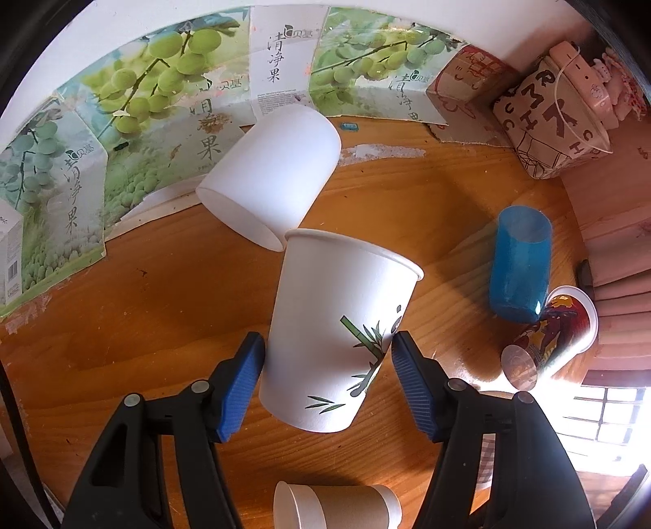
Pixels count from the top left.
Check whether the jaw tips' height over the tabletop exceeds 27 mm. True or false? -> true
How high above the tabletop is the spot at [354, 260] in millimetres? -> 87
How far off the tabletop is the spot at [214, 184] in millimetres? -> 56
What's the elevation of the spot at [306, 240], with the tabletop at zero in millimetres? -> 78
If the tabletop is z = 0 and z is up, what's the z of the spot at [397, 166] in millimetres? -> 0
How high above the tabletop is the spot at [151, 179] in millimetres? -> 0
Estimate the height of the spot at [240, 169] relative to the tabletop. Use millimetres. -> 57
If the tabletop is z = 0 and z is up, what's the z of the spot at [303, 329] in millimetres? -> 74
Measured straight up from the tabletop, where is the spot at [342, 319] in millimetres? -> 81
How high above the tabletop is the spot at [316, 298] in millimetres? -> 79
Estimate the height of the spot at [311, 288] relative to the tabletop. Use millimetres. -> 78
